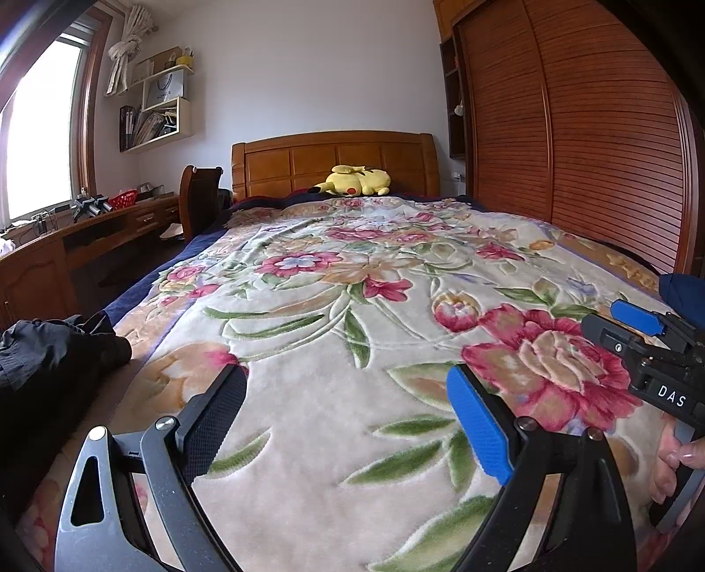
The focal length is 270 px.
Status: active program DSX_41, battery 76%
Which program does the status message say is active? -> DSX_41
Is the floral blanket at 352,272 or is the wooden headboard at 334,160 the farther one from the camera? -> the wooden headboard
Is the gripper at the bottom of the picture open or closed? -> It is open.
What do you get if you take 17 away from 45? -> 28
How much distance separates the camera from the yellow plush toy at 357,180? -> ~1.50 meters
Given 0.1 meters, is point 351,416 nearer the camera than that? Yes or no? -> no
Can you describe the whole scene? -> A bed with a flowery cover fills most of the room, with a yellow plush toy by its wooden headboard. A desk and a bright window are on the left, and a large slatted wardrobe is on the right. Gripper jaws reach in from the bottom, and a hand holds another gripper at the right edge.
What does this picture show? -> It shows a bedroom seen from a gripper's camera, with a bed under a floral blanket in the middle.
